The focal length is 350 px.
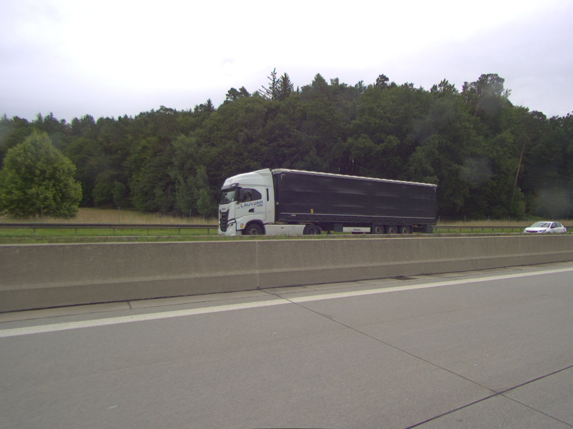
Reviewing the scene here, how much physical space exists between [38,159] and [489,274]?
31663 millimetres

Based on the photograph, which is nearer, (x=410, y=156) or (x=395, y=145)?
(x=410, y=156)

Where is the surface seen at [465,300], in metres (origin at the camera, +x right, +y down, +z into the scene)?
(3.25, 1.51, 6.34)

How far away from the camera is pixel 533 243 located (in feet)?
42.2

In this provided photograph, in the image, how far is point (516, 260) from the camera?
12164 millimetres

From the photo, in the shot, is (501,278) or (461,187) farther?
(461,187)

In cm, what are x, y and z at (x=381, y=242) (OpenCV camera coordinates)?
(251, 72, 925)

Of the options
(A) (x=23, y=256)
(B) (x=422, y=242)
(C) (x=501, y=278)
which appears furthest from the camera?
(B) (x=422, y=242)

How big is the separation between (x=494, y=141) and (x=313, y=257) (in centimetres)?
8451

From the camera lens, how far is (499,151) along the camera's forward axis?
2819 inches

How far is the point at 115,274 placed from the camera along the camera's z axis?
6224mm

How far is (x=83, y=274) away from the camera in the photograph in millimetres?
6003

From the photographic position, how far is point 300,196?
69.7 feet

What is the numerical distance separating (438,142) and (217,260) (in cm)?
7036

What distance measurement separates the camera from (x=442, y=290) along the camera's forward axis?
7180 mm

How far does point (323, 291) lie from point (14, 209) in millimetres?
31595

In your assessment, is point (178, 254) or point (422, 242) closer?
point (178, 254)

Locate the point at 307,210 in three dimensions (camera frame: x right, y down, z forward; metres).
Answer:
(1.27, -0.22, 21.34)

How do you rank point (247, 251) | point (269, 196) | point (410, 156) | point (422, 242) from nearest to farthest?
point (247, 251), point (422, 242), point (269, 196), point (410, 156)

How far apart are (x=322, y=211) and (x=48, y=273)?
1722 cm

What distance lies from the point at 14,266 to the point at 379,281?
6867mm

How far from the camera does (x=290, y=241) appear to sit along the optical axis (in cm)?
796

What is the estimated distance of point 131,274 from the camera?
632cm
